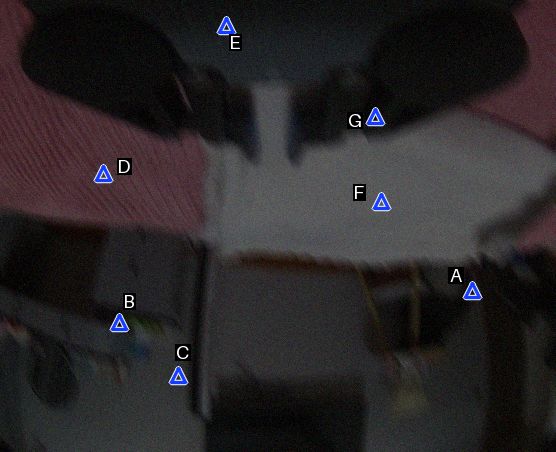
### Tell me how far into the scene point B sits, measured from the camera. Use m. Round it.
Approximately 1.06 m.

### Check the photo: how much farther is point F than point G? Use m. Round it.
Roughly 0.10 m farther from the camera.

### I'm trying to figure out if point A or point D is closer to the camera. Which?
point D

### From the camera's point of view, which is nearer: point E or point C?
Point E.

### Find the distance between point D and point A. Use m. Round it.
About 2.61 m apart.

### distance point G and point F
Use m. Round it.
My estimate is 0.11 m.

